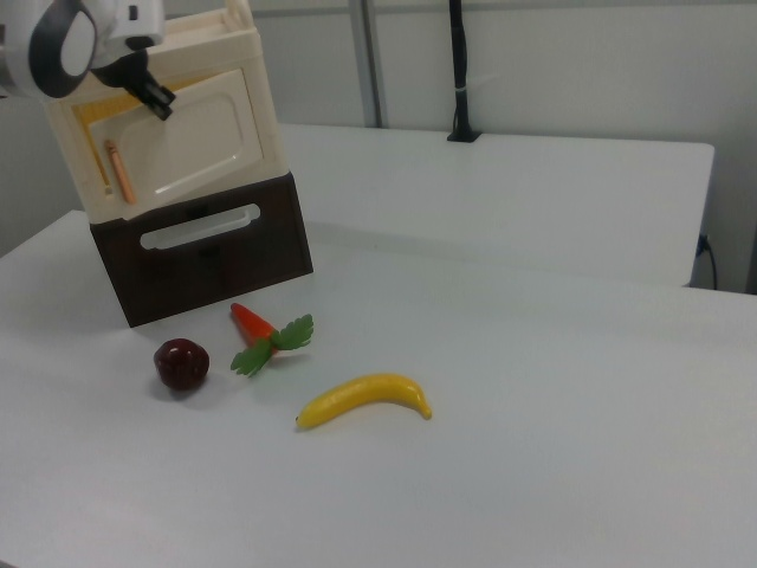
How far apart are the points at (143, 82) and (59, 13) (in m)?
0.199
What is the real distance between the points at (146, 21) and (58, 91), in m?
0.152
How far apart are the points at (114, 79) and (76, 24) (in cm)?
16.0
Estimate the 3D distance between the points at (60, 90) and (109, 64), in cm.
14.0
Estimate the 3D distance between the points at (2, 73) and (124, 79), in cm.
19.1
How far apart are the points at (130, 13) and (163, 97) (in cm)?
12.9
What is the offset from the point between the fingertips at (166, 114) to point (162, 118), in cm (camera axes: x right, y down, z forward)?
-0.2, 1.0, -1.1
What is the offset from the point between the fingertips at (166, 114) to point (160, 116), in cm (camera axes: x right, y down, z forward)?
-0.3, 0.8, -1.8
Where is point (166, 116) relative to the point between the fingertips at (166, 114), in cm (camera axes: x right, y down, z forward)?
0.5, 0.8, -1.8
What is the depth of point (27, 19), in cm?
73.4
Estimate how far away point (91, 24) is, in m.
0.792
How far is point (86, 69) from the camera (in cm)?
79.2
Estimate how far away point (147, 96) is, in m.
0.980
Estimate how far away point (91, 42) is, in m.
0.793
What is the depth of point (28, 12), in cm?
73.5
